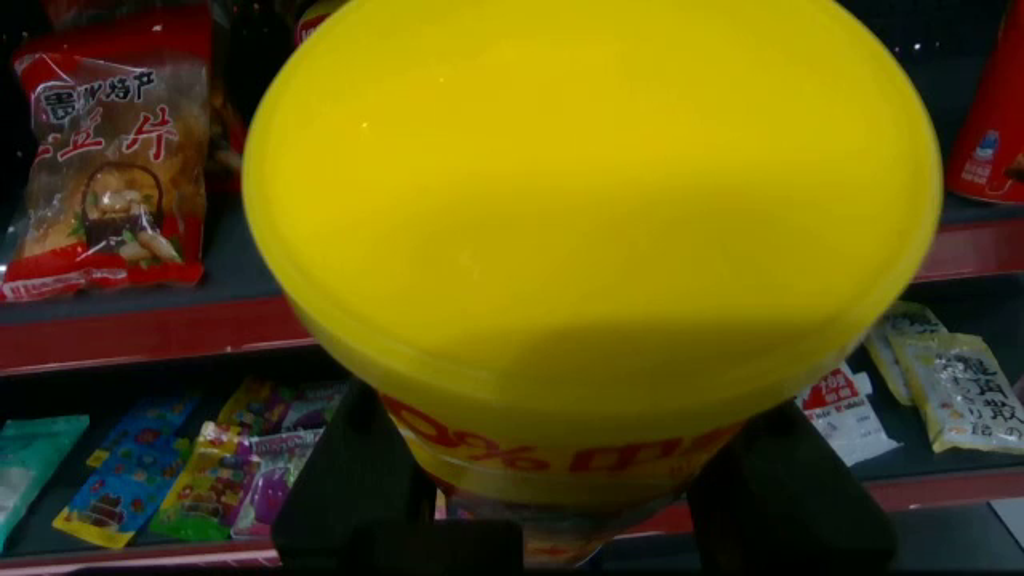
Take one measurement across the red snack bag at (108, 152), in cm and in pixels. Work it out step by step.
Physical size ≈ 14.1 cm
Edge pixels: (38, 150), (204, 156)
Size in the image = √((204 - 38)² + (156 - 150)²) = 166 px
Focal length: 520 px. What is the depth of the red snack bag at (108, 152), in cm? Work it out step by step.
Depth = focal length × physical size / size in the image = 520 × 14.1 / 166 = 44.2 cm
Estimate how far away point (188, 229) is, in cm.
42.6
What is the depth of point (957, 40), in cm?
55.9
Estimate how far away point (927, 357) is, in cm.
75.0
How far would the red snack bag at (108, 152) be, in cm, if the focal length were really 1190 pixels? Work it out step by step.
Depth = focal length × physical size / size in the image = 1190 × 14.1 / 166 = 101.1 cm
